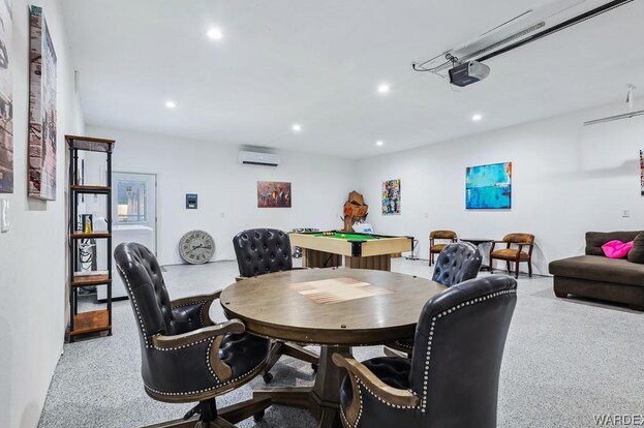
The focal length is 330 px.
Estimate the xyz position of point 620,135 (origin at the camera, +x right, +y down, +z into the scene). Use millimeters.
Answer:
(4665, -1218, 5151)

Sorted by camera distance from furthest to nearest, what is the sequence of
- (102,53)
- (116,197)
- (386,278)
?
(116,197)
(102,53)
(386,278)

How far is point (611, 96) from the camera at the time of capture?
489 cm

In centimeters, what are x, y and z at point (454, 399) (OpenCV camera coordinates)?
(43, 61, 108)

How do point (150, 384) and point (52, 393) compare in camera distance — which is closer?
point (150, 384)

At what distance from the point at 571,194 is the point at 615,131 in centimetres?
114

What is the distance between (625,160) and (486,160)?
7.35 feet

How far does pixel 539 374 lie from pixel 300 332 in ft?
7.04

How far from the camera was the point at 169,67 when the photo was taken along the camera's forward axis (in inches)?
152

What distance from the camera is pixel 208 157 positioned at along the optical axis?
7.87m

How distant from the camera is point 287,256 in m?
3.14

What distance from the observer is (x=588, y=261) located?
4502 millimetres

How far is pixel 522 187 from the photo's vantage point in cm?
638

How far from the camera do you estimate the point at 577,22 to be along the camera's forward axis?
288cm

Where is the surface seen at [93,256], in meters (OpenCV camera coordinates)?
(-3.24, 0.61, 4.66)

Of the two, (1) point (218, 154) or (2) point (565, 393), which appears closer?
(2) point (565, 393)

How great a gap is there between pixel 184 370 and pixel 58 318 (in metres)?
1.91

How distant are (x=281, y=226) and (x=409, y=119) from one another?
450cm

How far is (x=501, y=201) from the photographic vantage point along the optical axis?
6.67 metres

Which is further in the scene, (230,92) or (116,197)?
(116,197)

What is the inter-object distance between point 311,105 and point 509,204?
438cm

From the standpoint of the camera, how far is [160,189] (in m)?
7.27

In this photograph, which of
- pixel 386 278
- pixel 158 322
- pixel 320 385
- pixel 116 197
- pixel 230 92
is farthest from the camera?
pixel 116 197
